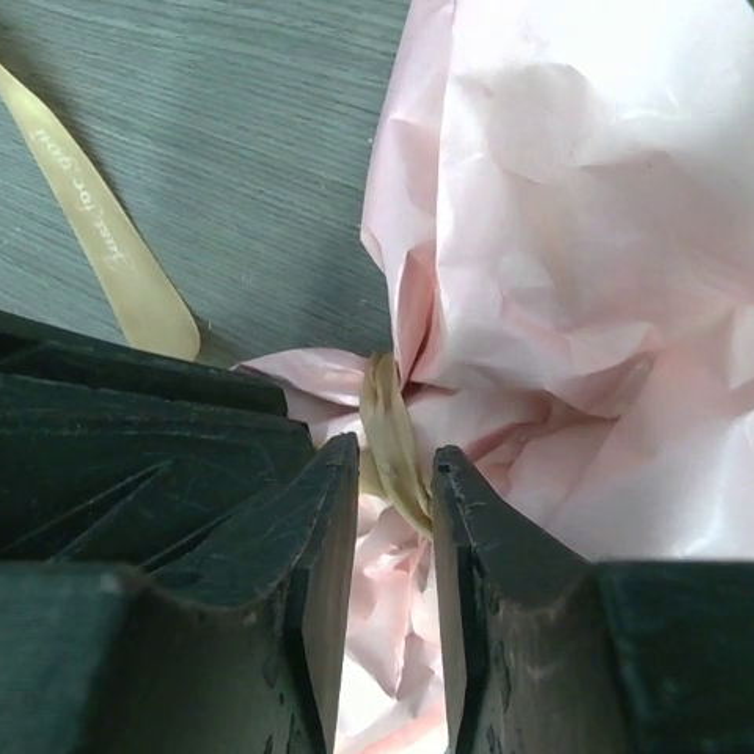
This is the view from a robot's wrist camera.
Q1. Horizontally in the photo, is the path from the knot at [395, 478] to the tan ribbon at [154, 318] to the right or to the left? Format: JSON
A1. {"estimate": "left"}

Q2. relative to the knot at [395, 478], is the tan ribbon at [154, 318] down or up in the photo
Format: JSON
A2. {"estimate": "up"}

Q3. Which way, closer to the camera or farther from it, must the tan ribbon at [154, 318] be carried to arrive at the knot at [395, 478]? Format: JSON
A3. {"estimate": "closer"}

